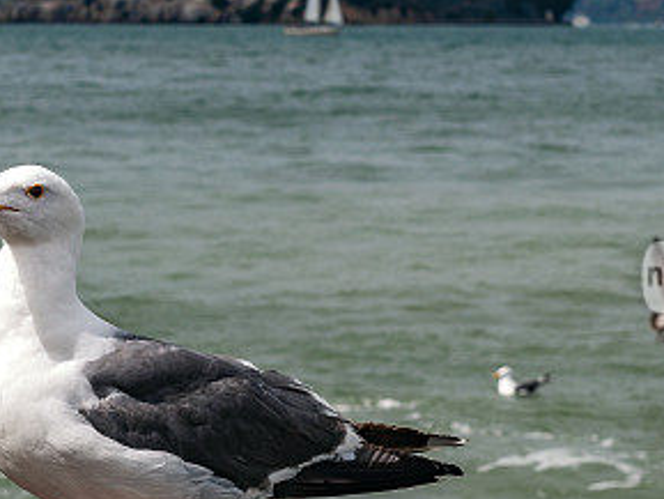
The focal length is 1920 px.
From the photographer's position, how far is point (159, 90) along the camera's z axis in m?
63.5

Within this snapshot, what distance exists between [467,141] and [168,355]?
119 feet

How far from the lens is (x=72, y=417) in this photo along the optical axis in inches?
124

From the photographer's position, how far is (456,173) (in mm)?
31324

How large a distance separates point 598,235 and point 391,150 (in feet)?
46.4

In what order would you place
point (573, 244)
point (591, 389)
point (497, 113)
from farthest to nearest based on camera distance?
1. point (497, 113)
2. point (573, 244)
3. point (591, 389)

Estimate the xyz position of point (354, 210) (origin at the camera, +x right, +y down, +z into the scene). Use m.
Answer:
(0.30, -0.51, 25.06)

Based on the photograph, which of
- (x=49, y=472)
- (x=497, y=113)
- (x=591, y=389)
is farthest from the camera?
(x=497, y=113)

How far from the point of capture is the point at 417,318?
16663 millimetres

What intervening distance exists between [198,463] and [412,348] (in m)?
12.1

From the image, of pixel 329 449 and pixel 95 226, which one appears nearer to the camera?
pixel 329 449

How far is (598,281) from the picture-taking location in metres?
19.2

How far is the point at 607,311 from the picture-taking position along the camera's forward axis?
57.3ft

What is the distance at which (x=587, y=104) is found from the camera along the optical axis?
183 ft

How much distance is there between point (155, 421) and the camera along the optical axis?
3237 millimetres

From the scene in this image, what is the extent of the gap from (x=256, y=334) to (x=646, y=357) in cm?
314

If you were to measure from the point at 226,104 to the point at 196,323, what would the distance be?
38.7 meters

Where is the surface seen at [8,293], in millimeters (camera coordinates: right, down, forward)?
(-556, 75, 3272)

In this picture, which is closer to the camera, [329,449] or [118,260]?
[329,449]

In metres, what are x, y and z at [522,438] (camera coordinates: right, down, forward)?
(1.24, 1.22, 12.53)

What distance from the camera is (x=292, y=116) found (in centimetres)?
4901

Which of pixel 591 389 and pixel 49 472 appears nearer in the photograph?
pixel 49 472

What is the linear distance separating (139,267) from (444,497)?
8.62m
